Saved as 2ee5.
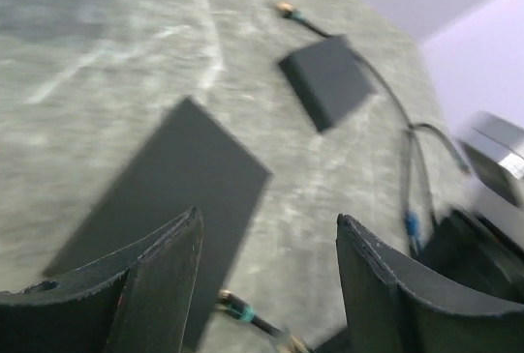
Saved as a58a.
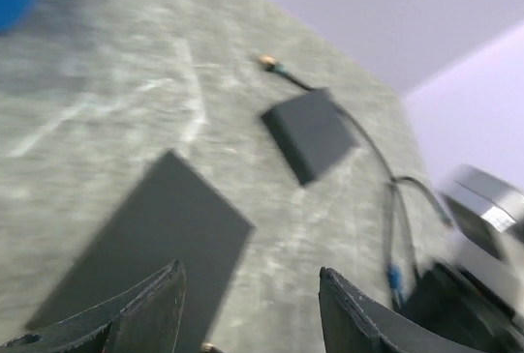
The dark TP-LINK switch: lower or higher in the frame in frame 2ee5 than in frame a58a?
higher

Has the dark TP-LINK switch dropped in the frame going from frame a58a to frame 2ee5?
no

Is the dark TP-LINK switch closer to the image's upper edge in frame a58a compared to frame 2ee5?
no

